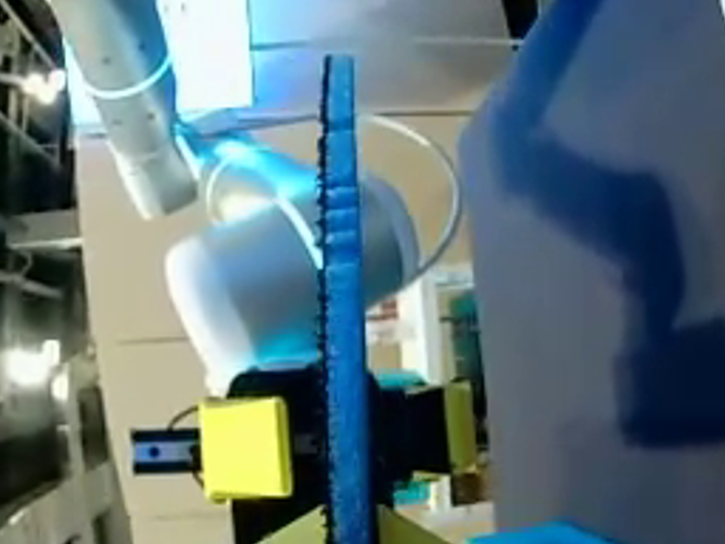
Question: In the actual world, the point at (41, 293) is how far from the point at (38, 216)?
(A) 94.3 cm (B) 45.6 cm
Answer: A

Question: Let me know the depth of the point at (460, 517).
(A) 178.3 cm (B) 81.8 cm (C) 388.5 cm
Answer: A

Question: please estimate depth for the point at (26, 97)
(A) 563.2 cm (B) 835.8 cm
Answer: A

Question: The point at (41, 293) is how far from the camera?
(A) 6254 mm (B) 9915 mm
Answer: A

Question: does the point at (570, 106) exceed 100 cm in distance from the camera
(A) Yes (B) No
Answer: B

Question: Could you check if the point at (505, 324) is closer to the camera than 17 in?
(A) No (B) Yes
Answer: A

